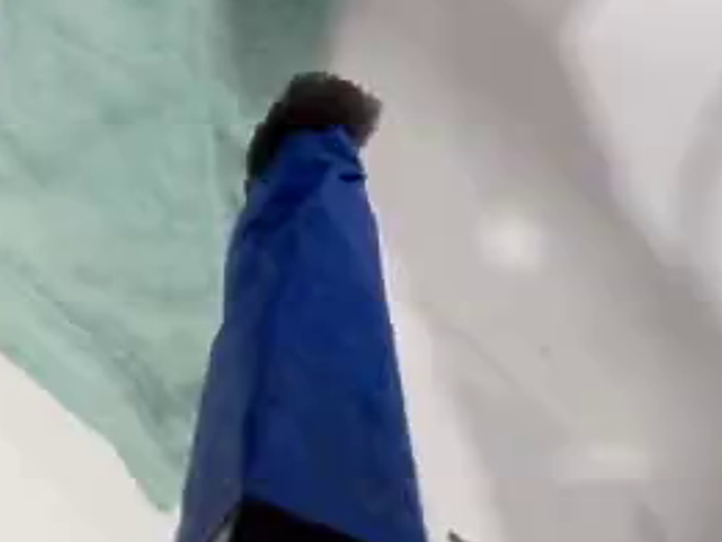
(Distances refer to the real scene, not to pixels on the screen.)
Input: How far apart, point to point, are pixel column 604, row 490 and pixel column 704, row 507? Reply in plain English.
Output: I get 2.0 cm.
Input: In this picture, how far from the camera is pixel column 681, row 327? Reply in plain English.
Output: Approximately 27.5 cm.
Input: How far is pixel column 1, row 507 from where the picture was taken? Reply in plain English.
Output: Depth: 35.6 cm.
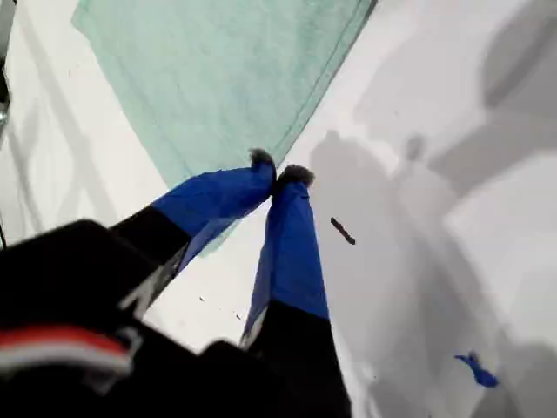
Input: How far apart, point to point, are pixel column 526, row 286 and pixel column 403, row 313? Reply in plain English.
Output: I get 4.3 cm.
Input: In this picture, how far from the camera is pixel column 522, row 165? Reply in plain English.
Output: Approximately 12.9 cm.
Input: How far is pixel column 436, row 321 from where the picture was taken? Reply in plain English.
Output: Depth: 15.2 cm.
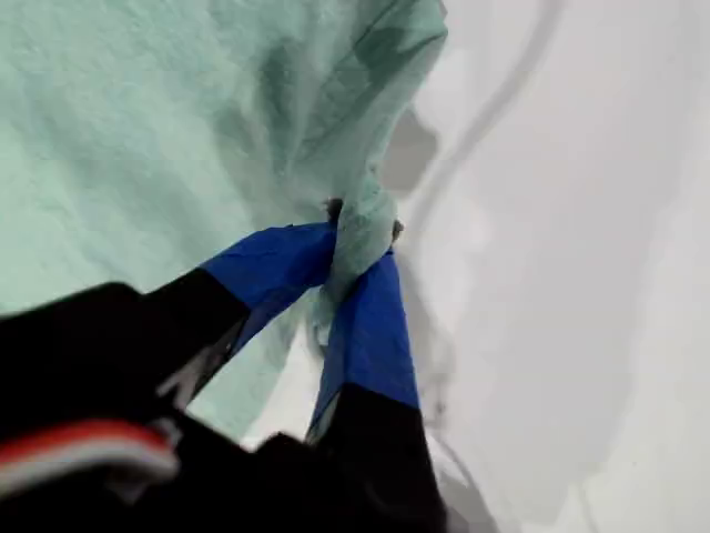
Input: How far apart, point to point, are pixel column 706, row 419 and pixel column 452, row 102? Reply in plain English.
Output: I get 19.1 cm.
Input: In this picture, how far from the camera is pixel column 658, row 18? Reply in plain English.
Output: Approximately 18.1 cm.
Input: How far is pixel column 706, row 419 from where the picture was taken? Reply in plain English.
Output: Depth: 25.6 cm.
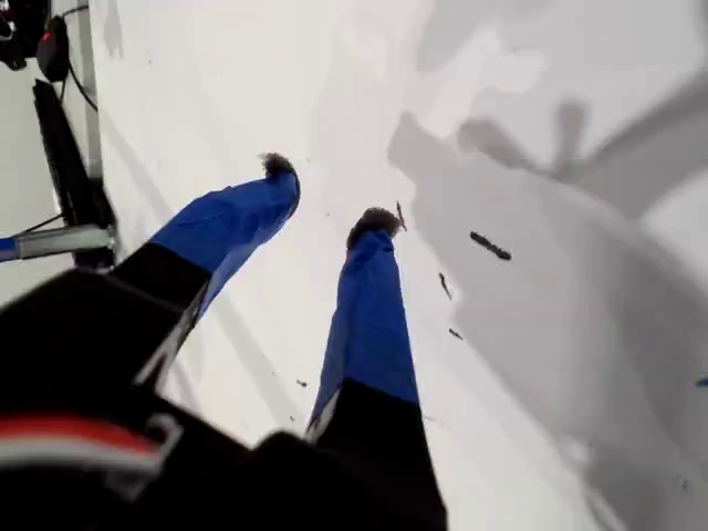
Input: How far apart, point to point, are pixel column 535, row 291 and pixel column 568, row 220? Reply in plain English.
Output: I get 2.0 cm.
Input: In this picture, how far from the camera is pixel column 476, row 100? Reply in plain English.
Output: Approximately 13.7 cm.
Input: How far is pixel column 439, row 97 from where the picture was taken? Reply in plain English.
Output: Depth: 14.5 cm.
